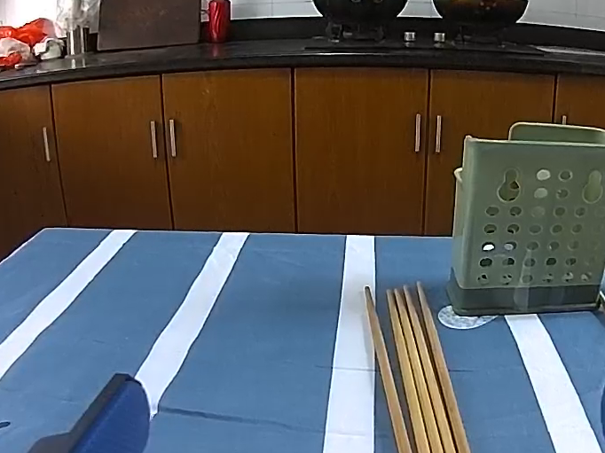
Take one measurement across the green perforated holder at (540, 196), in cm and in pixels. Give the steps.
Real size ≈ 15.3 cm
Opposite edges: (535, 311), (546, 124)
Size in the image = √((546 - 535)² + (311 - 124)²) = 187 px
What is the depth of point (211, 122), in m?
1.461
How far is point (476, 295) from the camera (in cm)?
42.2
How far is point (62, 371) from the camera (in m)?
0.322
